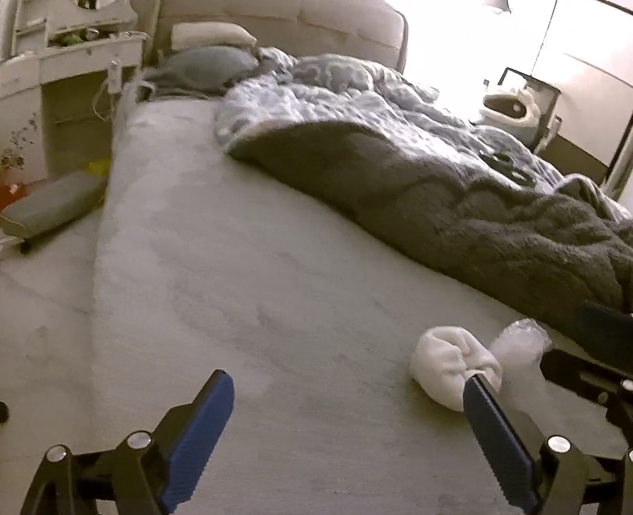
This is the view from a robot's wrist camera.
(1) what is distance of point <509, 138> to the camera
(Unit: millimetres)
Solution: 1036 mm
(2) what is distance of point <147, 240> to the camera
(Unit: millimetres)
Solution: 302 mm
(3) what is distance of point <498, 204> to the camera
(Unit: millimetres)
Solution: 378 mm
(4) what is distance of point <572, 149> to the camera
(Unit: millimetres)
Solution: 1428 mm
(5) what is distance of point <199, 59> to the camera
(Unit: millimetres)
Solution: 898 mm
